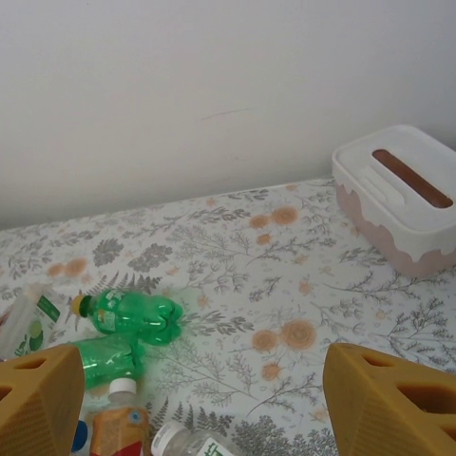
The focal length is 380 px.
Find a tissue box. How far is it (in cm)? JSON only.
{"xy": [425, 204], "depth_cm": 41.8}
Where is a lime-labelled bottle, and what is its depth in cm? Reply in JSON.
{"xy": [146, 315], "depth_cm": 46.0}
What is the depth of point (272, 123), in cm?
61.3
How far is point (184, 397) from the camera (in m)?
0.43
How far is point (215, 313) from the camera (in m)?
0.50
